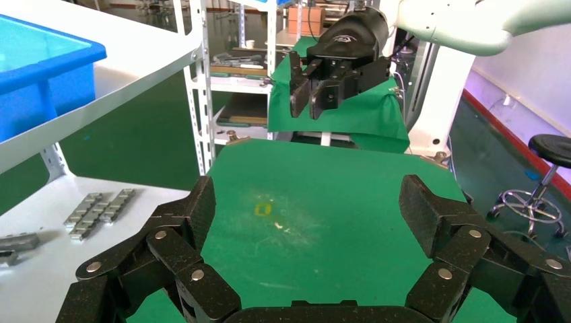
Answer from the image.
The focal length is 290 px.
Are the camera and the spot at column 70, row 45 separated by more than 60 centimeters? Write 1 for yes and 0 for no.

0

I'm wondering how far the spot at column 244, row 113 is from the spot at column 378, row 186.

148 centimeters.

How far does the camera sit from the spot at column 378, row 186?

67 centimeters.

